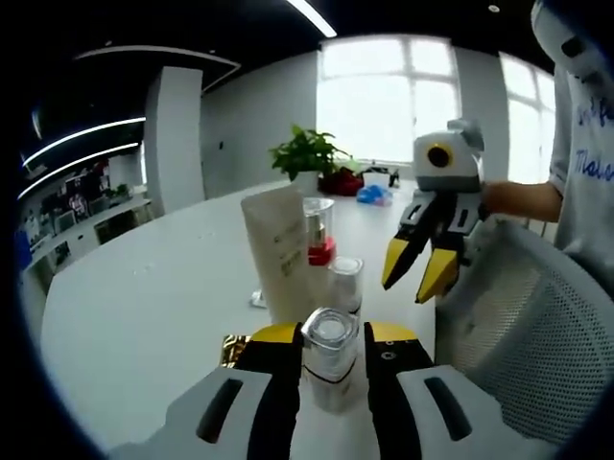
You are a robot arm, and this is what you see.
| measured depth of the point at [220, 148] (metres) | 2.68 |
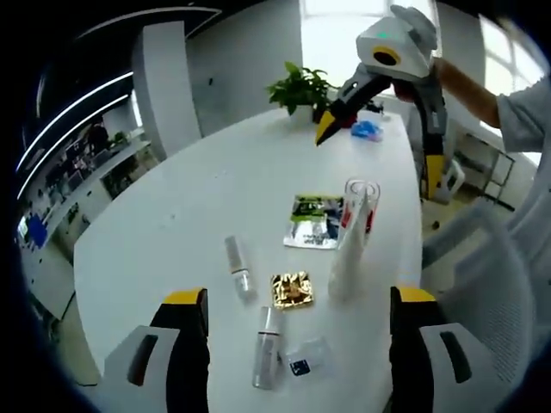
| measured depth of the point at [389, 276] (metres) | 0.27 |
